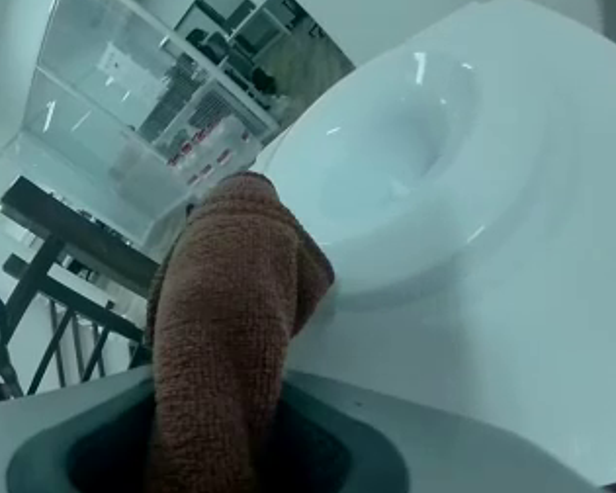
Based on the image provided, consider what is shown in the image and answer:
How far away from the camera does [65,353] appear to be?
179.4 centimetres

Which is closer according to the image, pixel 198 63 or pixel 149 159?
pixel 198 63

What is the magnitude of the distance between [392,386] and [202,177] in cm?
300.8

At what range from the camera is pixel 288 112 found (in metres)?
2.612

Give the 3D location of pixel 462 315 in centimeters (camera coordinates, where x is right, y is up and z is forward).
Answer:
(5.1, -2.3, 9.8)

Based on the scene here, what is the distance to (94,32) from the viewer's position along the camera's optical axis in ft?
5.803

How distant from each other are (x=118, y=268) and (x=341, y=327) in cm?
125.5

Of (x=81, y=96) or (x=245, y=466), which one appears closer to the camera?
(x=245, y=466)

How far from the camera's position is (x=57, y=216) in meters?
0.912

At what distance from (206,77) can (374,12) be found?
248.1 centimetres

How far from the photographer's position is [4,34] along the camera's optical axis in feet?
4.707

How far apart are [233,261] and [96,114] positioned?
11.755ft

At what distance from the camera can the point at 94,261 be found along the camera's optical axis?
40.26 inches

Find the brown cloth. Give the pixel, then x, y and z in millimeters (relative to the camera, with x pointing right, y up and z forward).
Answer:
(231, 306), at (-20, -17, 78)

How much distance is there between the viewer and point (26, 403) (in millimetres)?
48

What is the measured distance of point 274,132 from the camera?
2600mm

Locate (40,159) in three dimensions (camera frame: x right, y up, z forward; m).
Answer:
(-3.439, 1.142, 2.706)

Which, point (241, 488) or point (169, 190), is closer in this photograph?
point (241, 488)
